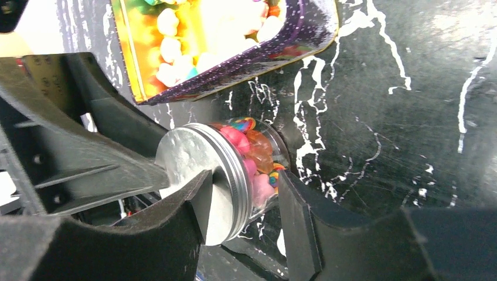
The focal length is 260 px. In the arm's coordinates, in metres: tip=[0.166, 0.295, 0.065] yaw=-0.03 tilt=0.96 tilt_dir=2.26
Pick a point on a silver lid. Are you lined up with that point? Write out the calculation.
Silver lid: at (196, 150)
Spot straight below the gripper: (245, 175)
Error right in the image ≈ -0.030 m
Error up in the image ≈ 0.012 m
Image right, in the arm's axes = (cos(yaw), sin(yaw)) = (cos(-0.03), sin(-0.03)) = (1.000, -0.030)
Image up, in the arm's axes = (-sin(yaw), cos(yaw)) = (0.030, 1.000)
Move = error right × image right + error up × image up = -0.030 × (1.000, -0.030) + 0.012 × (0.030, 1.000) = (-0.030, 0.013) m
Goal = tip + move = (0.166, 0.295) + (-0.030, 0.013) = (0.136, 0.308) m
Distance to move = √((-0.030)² + 0.013²) = 0.033 m
Lined up (within 0.02 m)? 0.033 ≥ 0.02, so no
